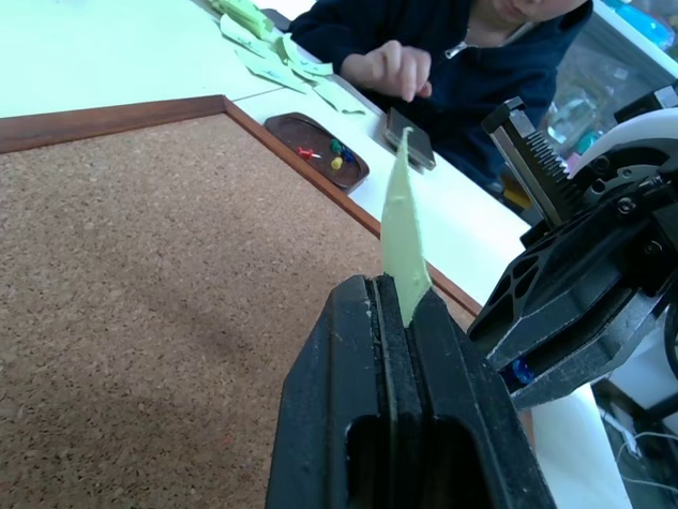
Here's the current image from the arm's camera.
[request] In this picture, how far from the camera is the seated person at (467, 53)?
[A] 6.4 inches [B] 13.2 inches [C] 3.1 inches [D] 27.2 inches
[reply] D
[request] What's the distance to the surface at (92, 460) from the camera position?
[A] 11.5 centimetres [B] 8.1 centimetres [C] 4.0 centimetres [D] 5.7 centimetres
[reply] A
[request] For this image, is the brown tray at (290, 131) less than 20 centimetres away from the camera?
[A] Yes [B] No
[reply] B
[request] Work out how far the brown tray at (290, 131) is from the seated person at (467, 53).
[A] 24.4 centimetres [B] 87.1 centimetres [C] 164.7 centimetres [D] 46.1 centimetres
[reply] D
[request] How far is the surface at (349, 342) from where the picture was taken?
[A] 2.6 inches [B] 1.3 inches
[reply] A
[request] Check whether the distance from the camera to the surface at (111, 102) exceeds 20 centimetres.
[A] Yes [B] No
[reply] A
